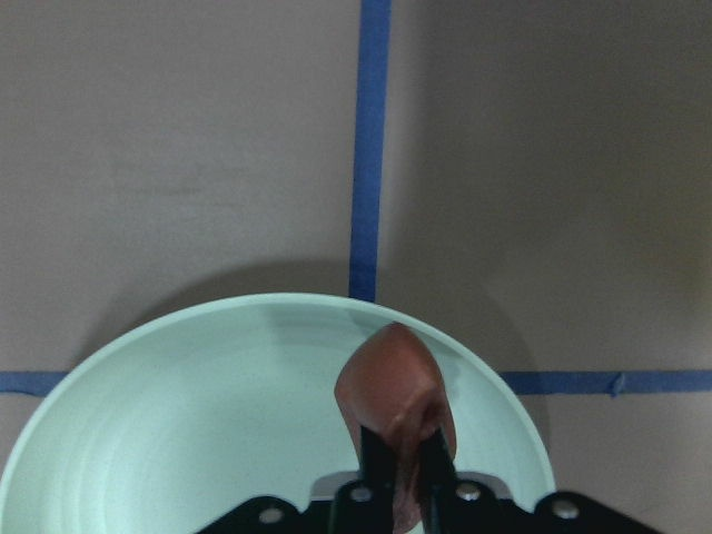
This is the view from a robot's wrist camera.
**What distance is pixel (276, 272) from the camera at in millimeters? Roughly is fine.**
Around 184 mm.

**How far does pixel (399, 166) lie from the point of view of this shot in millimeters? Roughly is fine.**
Estimated at 179 mm.

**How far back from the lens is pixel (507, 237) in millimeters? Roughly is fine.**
The depth is 189 mm.

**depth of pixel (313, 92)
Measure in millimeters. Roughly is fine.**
About 170 mm from the camera.

